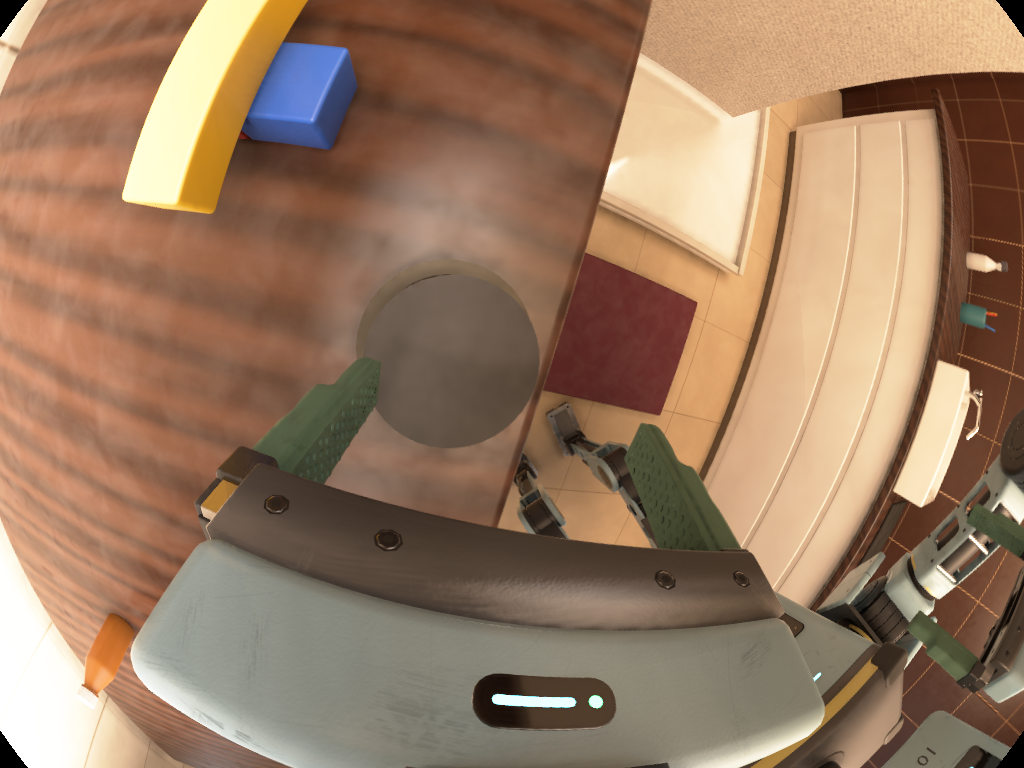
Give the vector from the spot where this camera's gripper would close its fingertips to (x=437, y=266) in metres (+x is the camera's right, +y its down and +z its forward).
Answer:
(-0.042, -0.080, 0.053)

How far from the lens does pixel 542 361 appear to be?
0.26 m

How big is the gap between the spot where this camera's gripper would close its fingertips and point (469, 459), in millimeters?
126

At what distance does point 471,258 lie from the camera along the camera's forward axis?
0.23 meters

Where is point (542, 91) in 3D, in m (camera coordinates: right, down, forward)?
(0.021, -0.201, 0.201)

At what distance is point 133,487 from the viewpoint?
0.19m

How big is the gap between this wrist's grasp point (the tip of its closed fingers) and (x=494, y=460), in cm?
12.8

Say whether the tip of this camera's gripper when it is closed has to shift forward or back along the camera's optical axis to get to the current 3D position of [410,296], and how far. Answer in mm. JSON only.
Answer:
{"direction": "forward", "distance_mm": 19}

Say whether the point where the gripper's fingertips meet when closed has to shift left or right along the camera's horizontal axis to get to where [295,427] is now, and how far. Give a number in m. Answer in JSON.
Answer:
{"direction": "left", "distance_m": 0.059}

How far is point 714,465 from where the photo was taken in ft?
4.99

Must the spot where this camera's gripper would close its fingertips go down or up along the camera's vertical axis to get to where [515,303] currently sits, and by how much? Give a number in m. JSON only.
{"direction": "up", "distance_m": 0.053}

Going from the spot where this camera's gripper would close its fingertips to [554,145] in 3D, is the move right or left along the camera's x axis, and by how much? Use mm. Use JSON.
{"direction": "right", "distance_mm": 29}

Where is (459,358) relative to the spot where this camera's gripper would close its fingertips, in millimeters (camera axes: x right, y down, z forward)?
(-26, -25, 34)

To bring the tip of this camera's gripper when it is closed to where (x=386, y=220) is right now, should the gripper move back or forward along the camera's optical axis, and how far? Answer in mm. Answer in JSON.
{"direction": "forward", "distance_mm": 53}

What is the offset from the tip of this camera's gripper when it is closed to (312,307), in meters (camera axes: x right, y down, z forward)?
(-0.124, -0.060, 0.055)

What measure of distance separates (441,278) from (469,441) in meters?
0.09

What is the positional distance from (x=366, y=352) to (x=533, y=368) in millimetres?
87

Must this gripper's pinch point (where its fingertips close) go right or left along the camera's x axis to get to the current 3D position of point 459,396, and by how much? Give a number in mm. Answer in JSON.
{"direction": "left", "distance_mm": 27}

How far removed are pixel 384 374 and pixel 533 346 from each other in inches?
3.08

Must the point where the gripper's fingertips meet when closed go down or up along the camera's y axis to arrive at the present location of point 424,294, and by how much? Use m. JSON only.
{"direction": "up", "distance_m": 0.055}
